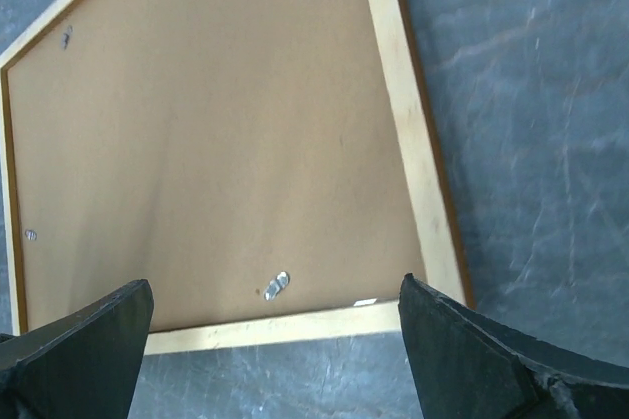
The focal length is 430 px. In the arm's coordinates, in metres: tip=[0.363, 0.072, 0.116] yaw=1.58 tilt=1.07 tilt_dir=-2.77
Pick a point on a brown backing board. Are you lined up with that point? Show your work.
Brown backing board: at (205, 153)
Spot straight below the gripper: (376, 281)
Offset right in the image ~ -0.125 m
Offset up in the image ~ 0.089 m
Image right, in the arm's axes = (cos(yaw), sin(yaw)) = (cos(1.58), sin(1.58)) = (-0.009, 1.000)
Image up, in the arm's axes = (-sin(yaw), cos(yaw)) = (-1.000, -0.009)
Move = offset right * image right + offset up * image up = -0.125 * (-0.009, 1.000) + 0.089 * (-1.000, -0.009) = (-0.088, -0.126) m
New position = tip + move = (0.363, 0.072) + (-0.088, -0.126) = (0.275, -0.054) m
Length of the move = sqrt((-0.088)**2 + (-0.126)**2) = 0.154 m
Lined up (within 0.02 m)? 0.154 >= 0.02, so no
